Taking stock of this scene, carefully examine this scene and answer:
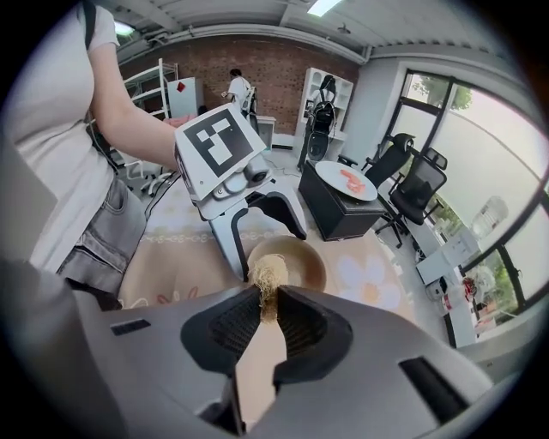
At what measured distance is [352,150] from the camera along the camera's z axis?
2.519 meters

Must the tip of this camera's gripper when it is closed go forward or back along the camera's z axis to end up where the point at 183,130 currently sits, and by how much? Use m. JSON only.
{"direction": "back", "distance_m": 0.024}

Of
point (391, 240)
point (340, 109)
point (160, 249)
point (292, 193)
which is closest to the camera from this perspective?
point (292, 193)

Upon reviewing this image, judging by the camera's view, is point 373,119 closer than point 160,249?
No

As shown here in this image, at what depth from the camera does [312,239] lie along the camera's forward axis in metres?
0.284

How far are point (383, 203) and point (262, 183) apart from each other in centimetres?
263.1

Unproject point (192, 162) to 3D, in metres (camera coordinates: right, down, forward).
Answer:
(-0.067, -0.051, 0.095)

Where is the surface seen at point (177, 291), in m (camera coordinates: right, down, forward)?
(-0.163, 0.122, 0.178)

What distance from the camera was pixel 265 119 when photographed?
7.015ft

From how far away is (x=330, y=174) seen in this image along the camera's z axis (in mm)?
265

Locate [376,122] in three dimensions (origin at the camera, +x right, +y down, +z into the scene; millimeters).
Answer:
(2084, -1985, 1763)

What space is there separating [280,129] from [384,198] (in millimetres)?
2672

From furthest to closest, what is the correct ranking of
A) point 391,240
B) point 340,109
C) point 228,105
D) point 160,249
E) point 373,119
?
point 340,109 → point 373,119 → point 391,240 → point 160,249 → point 228,105

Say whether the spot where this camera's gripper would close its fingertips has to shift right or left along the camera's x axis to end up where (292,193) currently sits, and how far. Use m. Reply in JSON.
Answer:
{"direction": "right", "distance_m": 0.040}

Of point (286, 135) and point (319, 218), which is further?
point (286, 135)

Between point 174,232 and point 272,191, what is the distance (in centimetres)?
24.1

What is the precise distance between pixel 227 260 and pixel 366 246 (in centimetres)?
32.2

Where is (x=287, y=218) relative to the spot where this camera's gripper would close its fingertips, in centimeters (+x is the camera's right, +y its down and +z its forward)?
(3.4, -5.9, 10.2)

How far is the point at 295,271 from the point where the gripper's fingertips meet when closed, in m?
0.121

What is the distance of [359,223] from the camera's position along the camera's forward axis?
24.7 centimetres

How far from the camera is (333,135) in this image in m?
2.441

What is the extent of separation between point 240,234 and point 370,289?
298 mm

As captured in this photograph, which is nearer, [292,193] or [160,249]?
[292,193]

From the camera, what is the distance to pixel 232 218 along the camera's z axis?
0.151 metres

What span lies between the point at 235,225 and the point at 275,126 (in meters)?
3.344

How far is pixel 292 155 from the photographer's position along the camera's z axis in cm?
276.9

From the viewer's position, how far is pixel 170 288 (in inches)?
7.04
